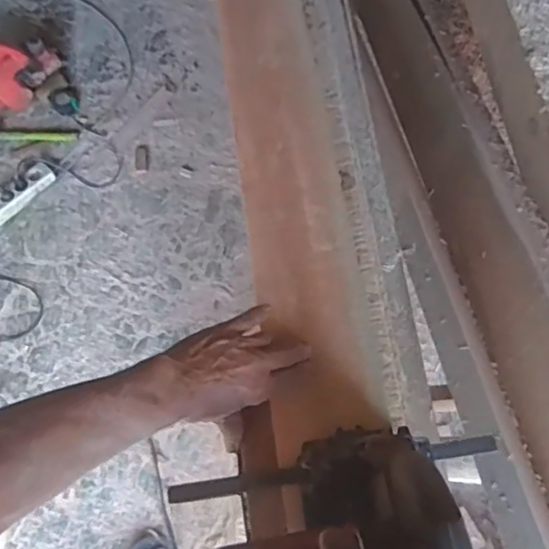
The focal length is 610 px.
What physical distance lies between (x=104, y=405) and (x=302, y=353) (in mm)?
234

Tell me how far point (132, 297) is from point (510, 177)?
3.101 ft

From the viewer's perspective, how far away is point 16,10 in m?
1.920

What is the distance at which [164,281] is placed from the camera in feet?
5.047

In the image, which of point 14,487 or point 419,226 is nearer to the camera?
point 14,487

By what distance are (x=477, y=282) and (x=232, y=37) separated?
46.9 centimetres

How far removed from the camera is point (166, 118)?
173.5cm

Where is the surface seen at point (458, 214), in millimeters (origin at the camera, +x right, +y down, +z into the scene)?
(283, -87, 953)

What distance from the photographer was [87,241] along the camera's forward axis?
158.4 centimetres

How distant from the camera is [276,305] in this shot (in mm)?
666

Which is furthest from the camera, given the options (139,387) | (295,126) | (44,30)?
(44,30)

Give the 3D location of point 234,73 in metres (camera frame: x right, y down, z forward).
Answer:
(-0.052, -0.256, 0.815)

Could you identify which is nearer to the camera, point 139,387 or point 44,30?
point 139,387

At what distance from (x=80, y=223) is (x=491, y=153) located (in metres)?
1.060

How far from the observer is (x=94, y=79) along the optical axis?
70.61 inches

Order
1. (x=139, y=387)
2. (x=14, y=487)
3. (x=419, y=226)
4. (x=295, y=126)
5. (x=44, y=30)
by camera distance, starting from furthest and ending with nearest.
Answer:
(x=44, y=30) > (x=419, y=226) > (x=295, y=126) > (x=139, y=387) > (x=14, y=487)

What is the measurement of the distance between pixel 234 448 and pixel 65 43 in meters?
1.605

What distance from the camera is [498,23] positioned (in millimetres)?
969

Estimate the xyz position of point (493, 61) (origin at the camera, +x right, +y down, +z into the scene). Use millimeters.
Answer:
(347, -331, 993)

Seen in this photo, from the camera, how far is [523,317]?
75.9cm

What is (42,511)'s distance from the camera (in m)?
1.324

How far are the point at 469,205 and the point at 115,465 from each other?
952 millimetres
